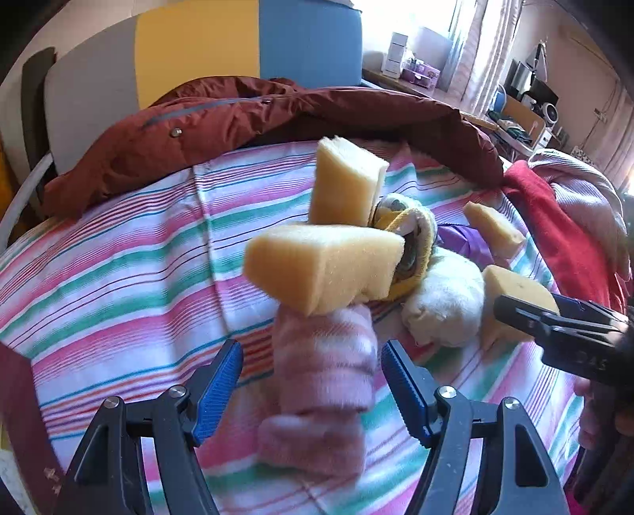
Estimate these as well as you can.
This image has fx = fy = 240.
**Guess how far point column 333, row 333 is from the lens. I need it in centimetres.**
10.7 centimetres

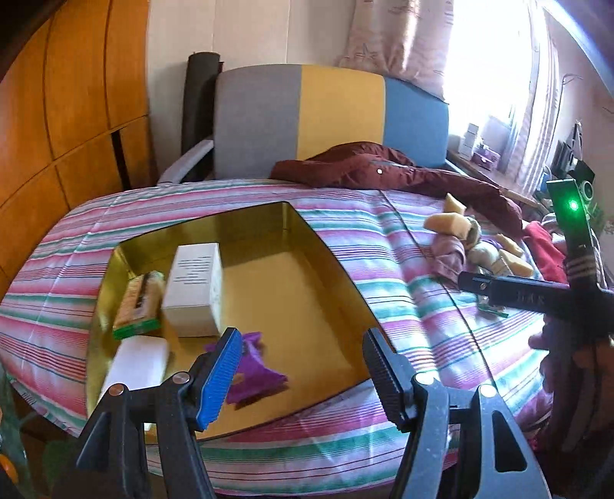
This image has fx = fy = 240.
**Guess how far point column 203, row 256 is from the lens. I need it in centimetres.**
24.3 centimetres

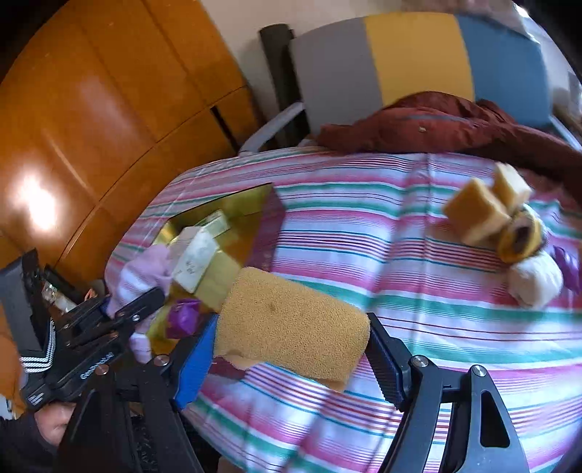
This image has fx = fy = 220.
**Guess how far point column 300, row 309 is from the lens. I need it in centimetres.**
10.7 centimetres

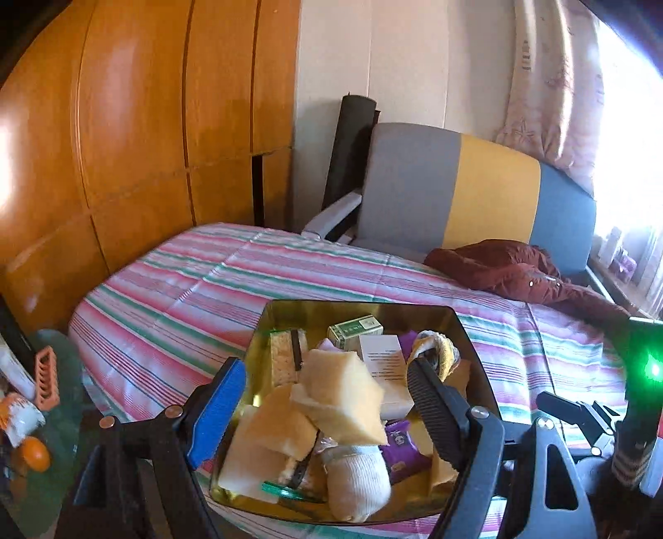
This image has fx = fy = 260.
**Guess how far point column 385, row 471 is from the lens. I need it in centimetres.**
17.6 centimetres

